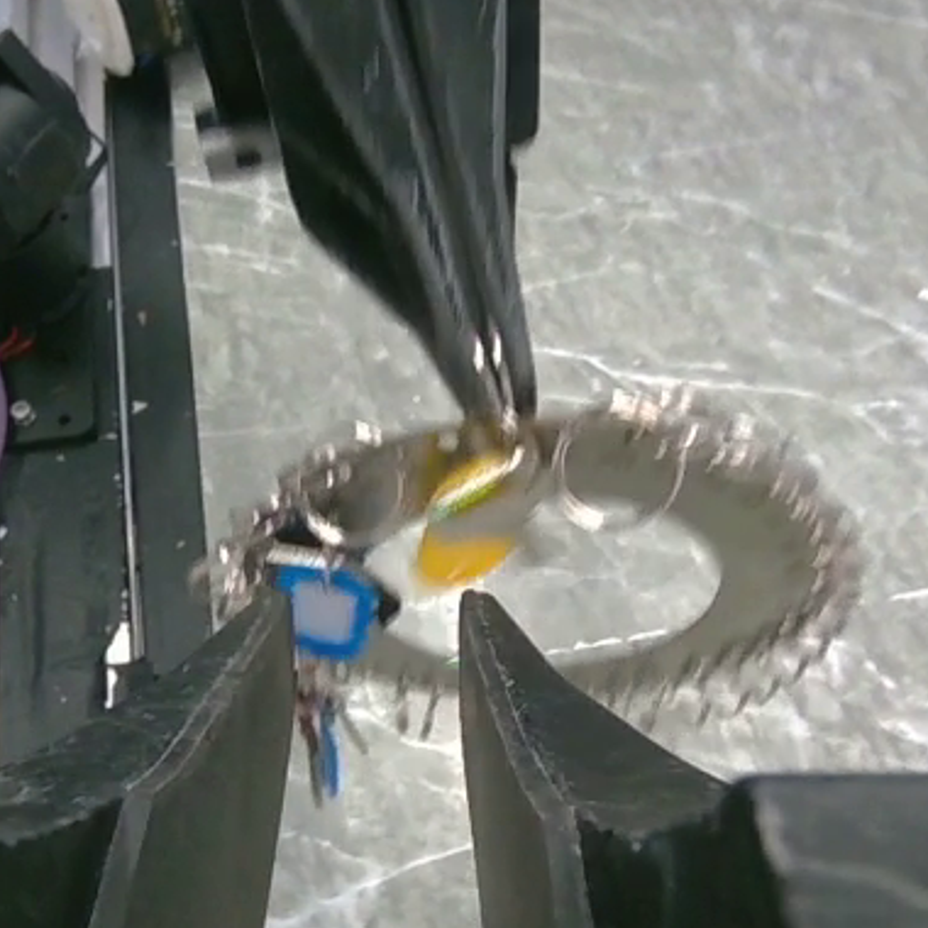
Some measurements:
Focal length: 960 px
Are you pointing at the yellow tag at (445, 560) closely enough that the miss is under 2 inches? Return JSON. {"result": true}
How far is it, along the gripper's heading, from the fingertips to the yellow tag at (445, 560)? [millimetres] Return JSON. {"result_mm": 29}
